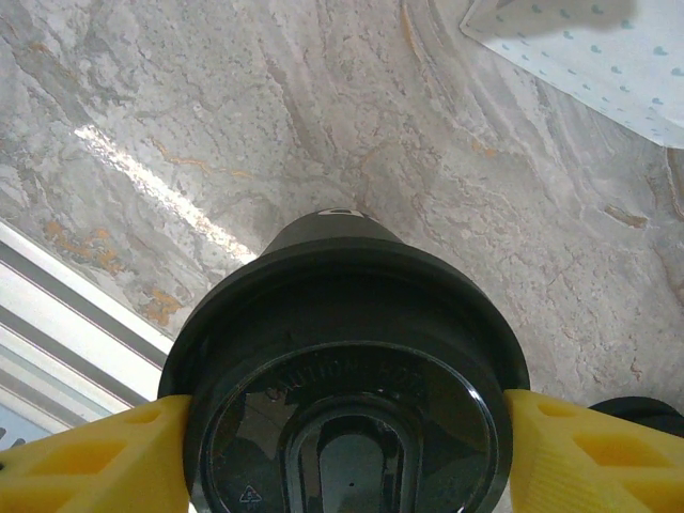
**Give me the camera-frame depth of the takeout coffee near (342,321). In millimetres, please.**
77 mm.

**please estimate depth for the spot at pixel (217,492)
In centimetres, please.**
It's roughly 8.4 cm from the lens.

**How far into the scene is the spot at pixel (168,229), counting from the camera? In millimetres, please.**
It's about 194 mm away.

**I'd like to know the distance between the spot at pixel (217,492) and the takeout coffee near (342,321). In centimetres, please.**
I'd say 4.4 cm.

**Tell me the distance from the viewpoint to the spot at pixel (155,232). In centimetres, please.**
Estimated at 19.4 cm.

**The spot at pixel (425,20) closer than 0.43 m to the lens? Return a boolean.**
true

